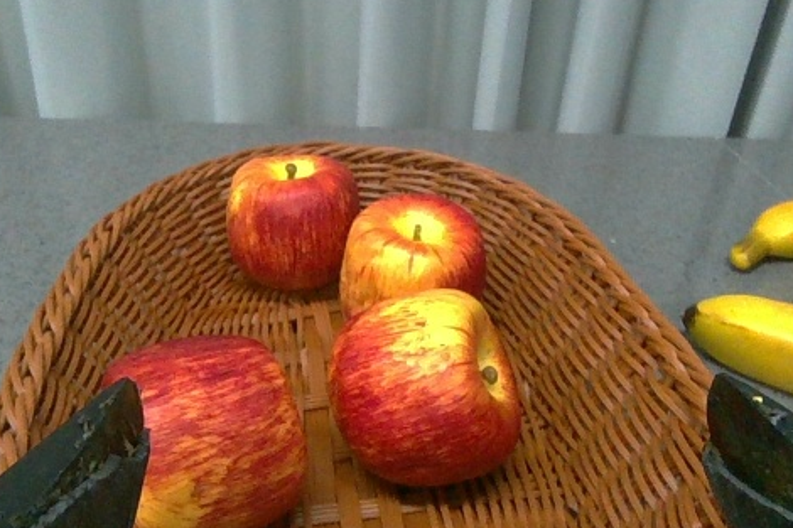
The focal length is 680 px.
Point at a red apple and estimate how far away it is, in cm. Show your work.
Position in the image: (294, 204)
Edge pixels: (292, 156), (292, 289)
Apparent span = 289 - 156 = 133 px
True span ≈ 6.7 cm
Depth = focal length × true span / apparent span = 680 × 6.7 / 133 = 34.3 cm
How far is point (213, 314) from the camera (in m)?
0.34
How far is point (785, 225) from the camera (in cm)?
42.3
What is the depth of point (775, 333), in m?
0.31
